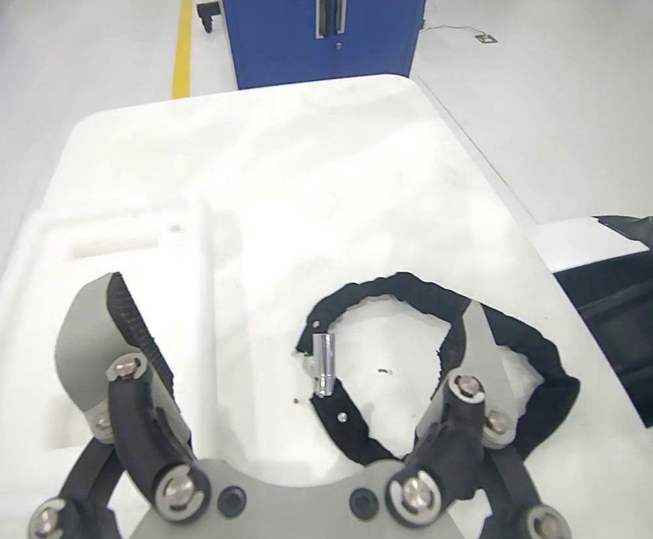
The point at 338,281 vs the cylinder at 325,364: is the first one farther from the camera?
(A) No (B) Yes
(B) Yes
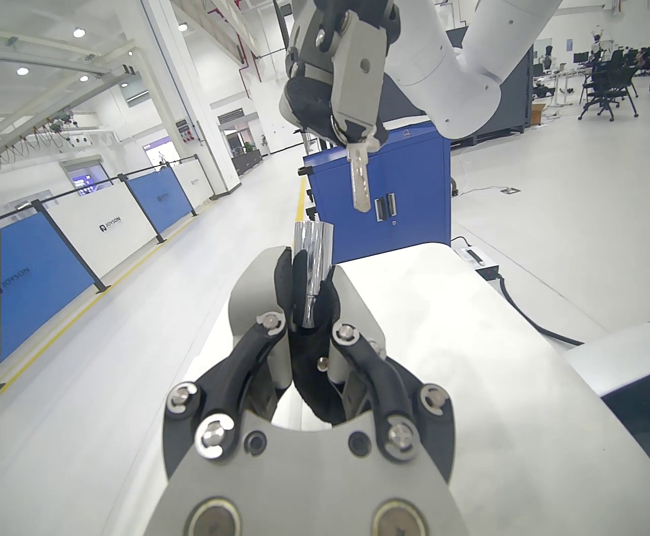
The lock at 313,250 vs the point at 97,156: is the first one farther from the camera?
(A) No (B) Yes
(A) No
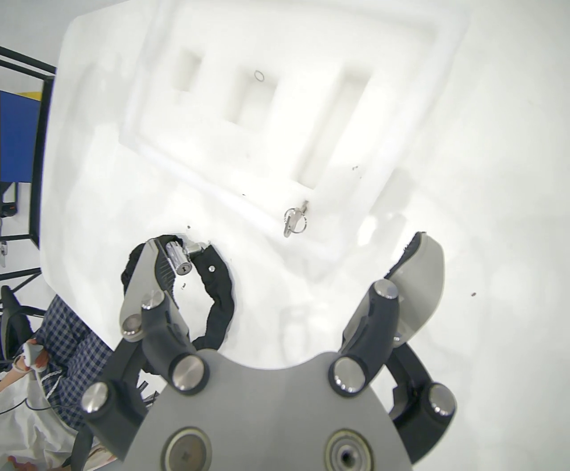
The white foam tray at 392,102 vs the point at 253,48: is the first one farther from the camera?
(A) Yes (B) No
(B) No
